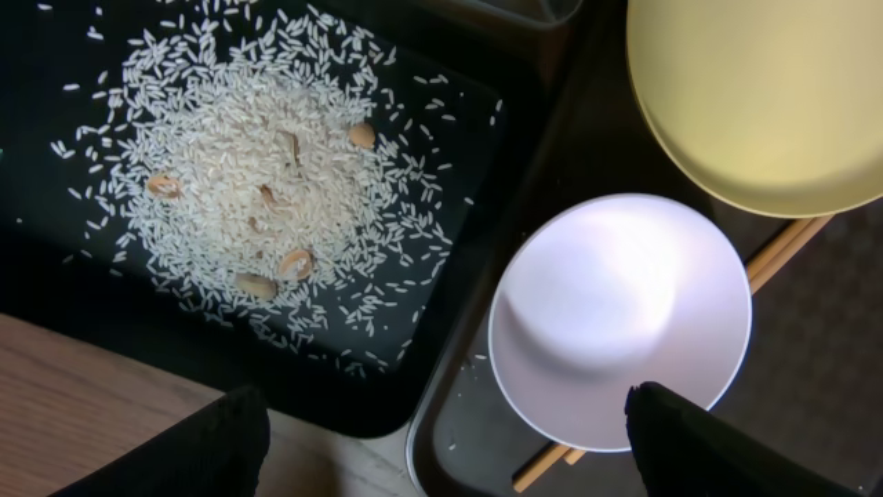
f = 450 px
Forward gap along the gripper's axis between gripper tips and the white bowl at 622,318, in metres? 0.134
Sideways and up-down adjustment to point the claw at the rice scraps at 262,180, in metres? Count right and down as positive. -0.086, -0.008
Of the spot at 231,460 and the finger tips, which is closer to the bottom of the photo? the spot at 231,460
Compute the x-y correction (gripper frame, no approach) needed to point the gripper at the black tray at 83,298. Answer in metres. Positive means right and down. -0.177, 0.045
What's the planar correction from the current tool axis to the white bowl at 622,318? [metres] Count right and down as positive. 0.098, 0.070
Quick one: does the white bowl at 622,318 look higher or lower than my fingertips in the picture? higher
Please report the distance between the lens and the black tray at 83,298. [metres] 0.218
